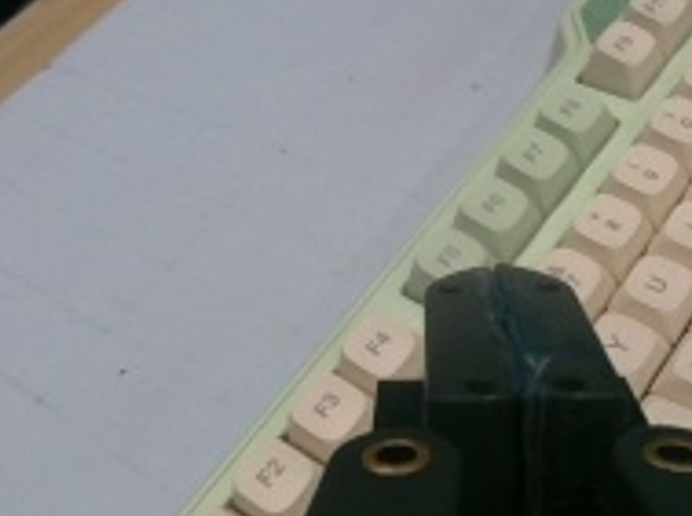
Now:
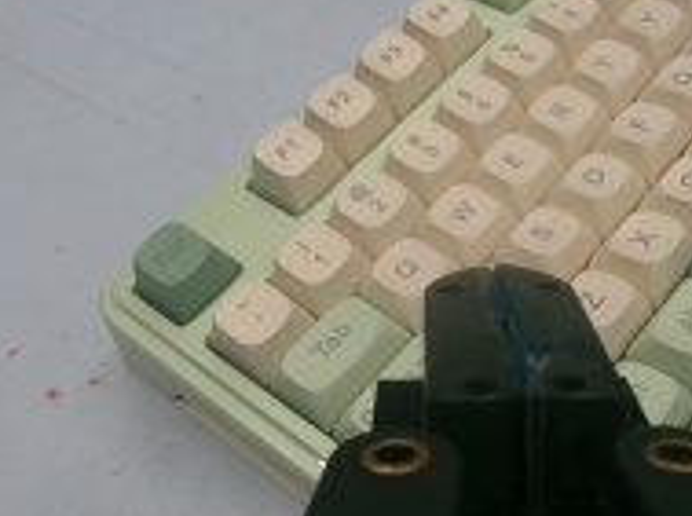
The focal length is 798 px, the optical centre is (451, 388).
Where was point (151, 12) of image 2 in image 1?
[71, 251]
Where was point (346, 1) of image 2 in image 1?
[281, 241]
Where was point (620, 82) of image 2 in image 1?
hidden
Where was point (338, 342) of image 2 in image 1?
out of view
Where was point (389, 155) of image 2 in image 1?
out of view
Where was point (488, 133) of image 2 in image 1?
hidden
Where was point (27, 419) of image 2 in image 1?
out of view
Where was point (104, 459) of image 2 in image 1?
out of view
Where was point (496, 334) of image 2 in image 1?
on the gripper
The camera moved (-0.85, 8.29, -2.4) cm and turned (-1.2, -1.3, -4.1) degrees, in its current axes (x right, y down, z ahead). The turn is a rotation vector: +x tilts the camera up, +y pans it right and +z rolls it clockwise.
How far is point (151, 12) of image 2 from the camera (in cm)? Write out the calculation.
In image 1: (71, 251)
Lens distortion: small
Corrected for the turn = (71, 251) rotated by (1.2, 1.3, 4.1) degrees = (103, 209)
Shift in y = 209 − 12 = 197 px
Pixels from centre = 209 − 388 = -179 px
Depth = (focal length × move down − pixels from centre × move ahead) / shift = (798 × 8.29 − (-179) × (-2.4)) / 197 = (6615.42 − 429.6) / 197 = 6185.82 / 197 = 31.4 cm
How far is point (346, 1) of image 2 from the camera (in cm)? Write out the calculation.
In image 1: (281, 241)
Lens distortion: small
Corrected for the turn = (281, 241) rotated by (1.2, 1.3, 4.1) degrees = (311, 213)
Shift in y = 213 − 1 = 212 px
Pixels from centre = 213 − 388 = -175 px
Depth = (focal length × move down − pixels from centre × move ahead) / shift = (798 × 8.29 − (-175) × (-2.4)) / 212 = (6615.42 − 420) / 212 = 6195.42 / 212 = 29.2 cm
